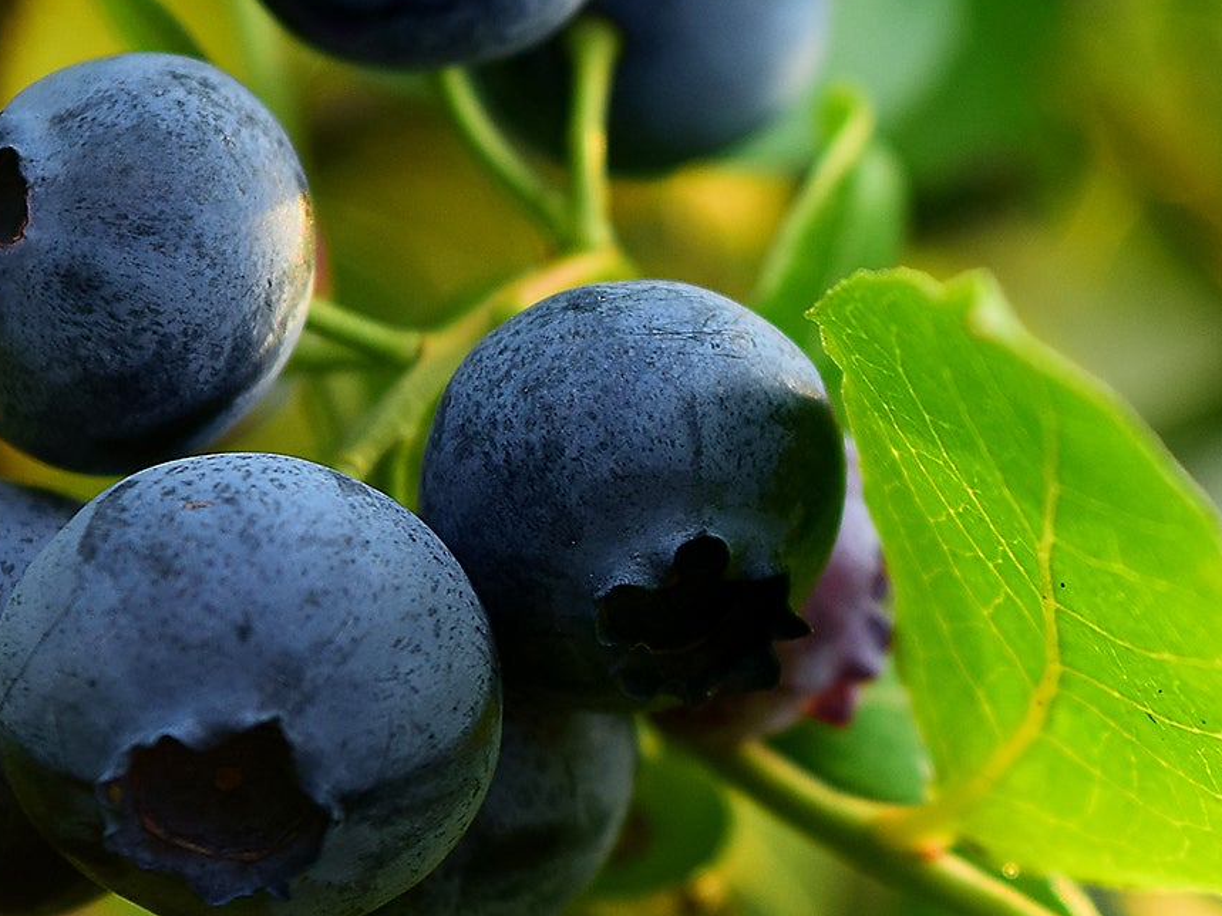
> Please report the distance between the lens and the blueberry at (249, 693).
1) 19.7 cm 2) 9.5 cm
2)
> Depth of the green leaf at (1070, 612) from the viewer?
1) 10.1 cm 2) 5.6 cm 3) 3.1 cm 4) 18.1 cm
1)
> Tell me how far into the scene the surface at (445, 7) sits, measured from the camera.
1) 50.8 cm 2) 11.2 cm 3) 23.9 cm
2)
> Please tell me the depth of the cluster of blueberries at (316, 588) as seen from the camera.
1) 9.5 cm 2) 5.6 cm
1)
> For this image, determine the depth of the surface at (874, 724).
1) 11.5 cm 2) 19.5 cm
1)
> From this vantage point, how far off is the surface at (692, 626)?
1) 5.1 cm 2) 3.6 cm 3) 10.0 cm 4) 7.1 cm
3)
